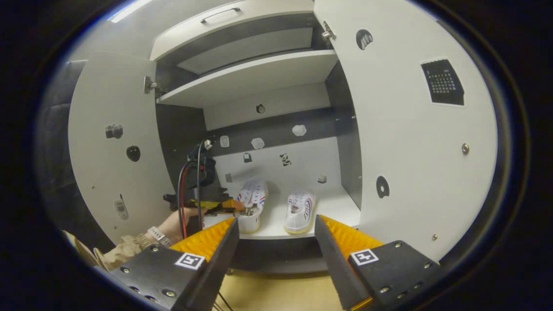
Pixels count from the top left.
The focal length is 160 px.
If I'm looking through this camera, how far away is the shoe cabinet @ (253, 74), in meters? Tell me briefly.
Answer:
The estimated depth of the shoe cabinet @ (253, 74) from the camera is 0.332 m.
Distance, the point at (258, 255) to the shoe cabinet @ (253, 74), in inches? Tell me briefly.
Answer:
The distance from the point at (258, 255) to the shoe cabinet @ (253, 74) is 26.4 in.
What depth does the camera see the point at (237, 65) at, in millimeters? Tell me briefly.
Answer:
Along the camera's viewing axis, the point at (237, 65) is 284 mm out.
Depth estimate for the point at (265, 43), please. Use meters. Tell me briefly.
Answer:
In camera coordinates, the point at (265, 43) has a depth of 0.389 m.
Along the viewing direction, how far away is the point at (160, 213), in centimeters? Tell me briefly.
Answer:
Along the camera's viewing axis, the point at (160, 213) is 26.8 cm out.
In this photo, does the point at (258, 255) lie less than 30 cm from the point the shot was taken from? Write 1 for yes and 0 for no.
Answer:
0
